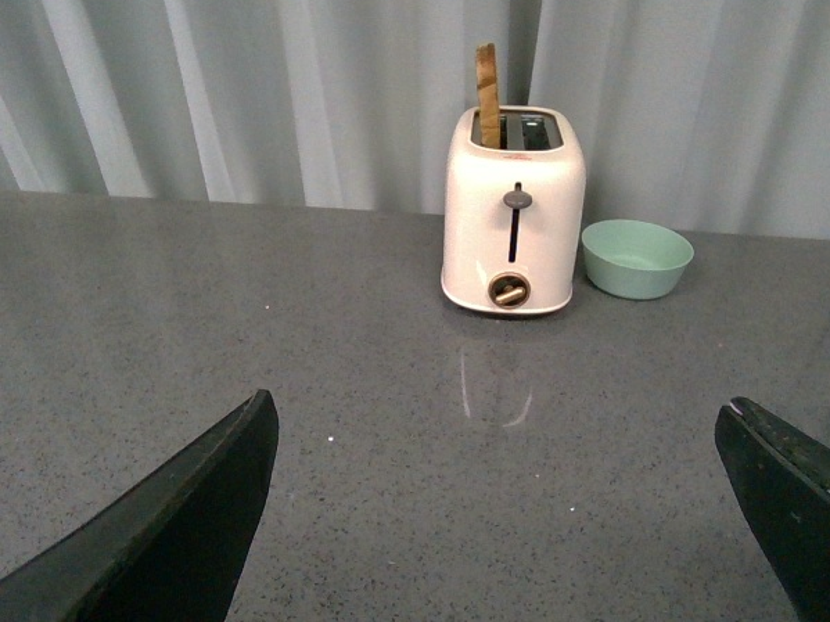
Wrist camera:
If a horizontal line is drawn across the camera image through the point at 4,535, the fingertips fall above it.
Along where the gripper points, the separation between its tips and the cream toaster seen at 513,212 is 37.7 cm.
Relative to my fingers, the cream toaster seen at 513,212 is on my right.
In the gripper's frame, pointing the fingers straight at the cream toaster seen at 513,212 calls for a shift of 5.3 cm right and 10.8 cm down.
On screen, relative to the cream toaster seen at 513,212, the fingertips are lower.
